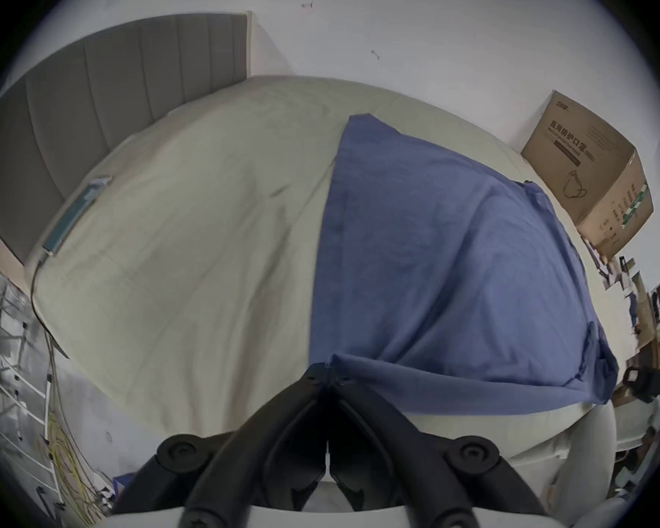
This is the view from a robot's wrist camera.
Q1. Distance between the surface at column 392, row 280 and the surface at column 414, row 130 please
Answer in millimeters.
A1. 421 millimeters

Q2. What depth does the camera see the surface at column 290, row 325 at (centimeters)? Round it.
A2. 14 centimeters

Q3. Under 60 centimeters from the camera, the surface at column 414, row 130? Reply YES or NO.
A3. YES

